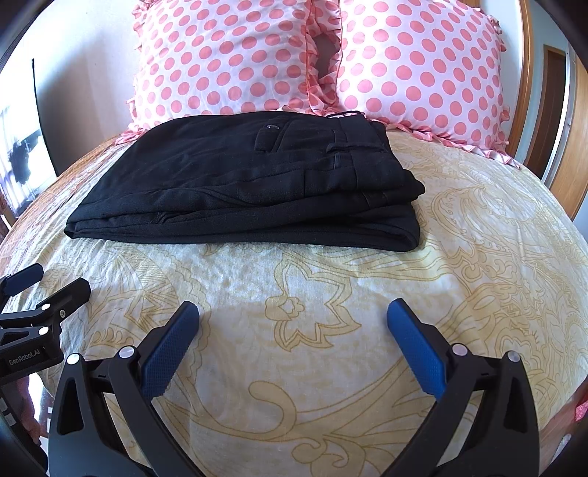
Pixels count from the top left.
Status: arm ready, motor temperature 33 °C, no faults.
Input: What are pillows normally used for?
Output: Resting your head on
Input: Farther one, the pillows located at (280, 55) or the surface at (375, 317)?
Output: pillows located at (280, 55)
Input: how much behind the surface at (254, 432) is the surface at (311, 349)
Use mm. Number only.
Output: 29
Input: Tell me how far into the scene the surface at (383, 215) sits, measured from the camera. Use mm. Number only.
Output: 137
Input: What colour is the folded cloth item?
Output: Black
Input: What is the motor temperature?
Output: 33 °C
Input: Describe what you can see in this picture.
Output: A folded black garment lies on a bed with a pale yellow patterned cover, with two pink polka-dot pillows behind it and gripper fingers in the foreground.
